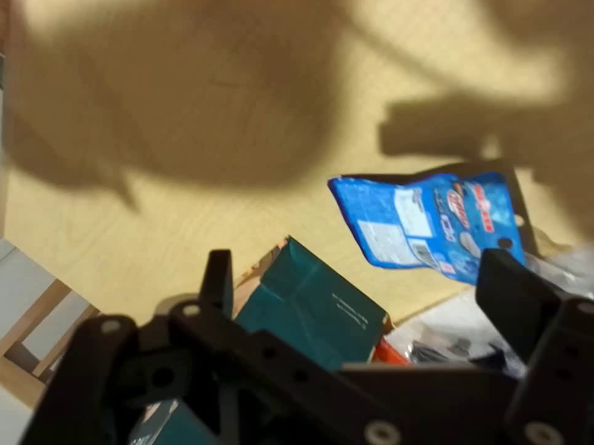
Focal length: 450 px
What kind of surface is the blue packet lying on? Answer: It is lying on a light, wood-coloured flat surface.
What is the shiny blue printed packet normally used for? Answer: It is normally used to hold and protect a product until it is opened.
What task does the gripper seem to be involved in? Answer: It seems to be picking up or sorting packaged items.
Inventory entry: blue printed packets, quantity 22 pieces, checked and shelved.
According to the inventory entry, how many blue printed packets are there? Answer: The entry lists 22 pieces.
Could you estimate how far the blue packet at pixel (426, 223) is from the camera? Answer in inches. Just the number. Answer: 11.3
